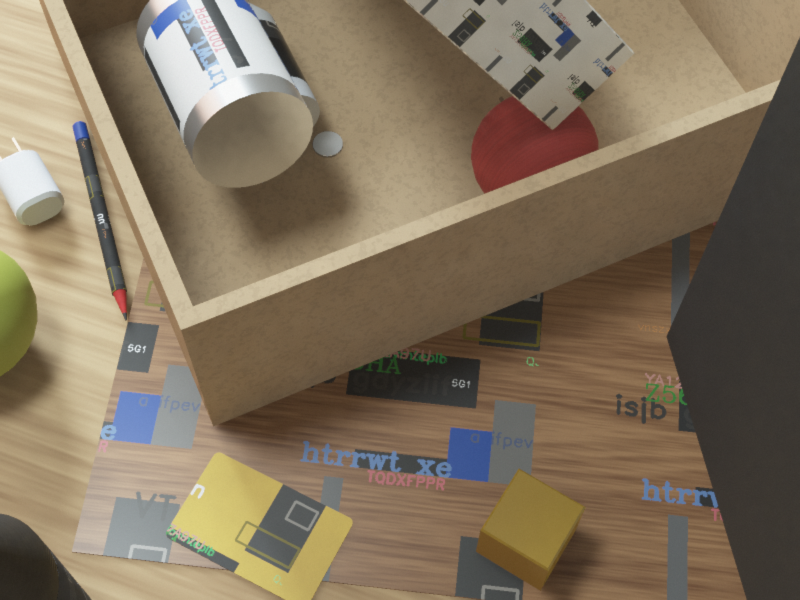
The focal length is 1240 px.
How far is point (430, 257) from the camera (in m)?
0.630
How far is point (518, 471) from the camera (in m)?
0.636
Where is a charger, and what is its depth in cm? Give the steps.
Pixel: (29, 187)
Opposite edges: (11, 156), (46, 219)
Size in pixels = sqrt((46 - 11)^2 + (219 - 156)^2) = 72 px
Actual size ≈ 4.3 cm
Depth = focal length * actual size / size in pixels = 1240 * 4.3 / 72 = 74.1 cm
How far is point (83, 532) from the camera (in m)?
0.659
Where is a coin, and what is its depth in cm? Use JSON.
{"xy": [327, 144], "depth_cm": 77.1}
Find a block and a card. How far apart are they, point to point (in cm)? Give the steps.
Block: at (529, 529), depth ≈ 62.1 cm
Card: at (260, 529), depth ≈ 66.0 cm
Gap across the image ≈ 13.9 cm
Depth gap = 66.0 - 62.1 = 3.9 cm
Straight-line distance = sqrt(gap across the image^2 + depth gap^2) = sqrt(13.9^2 + 3.9^2) = 14.4 cm
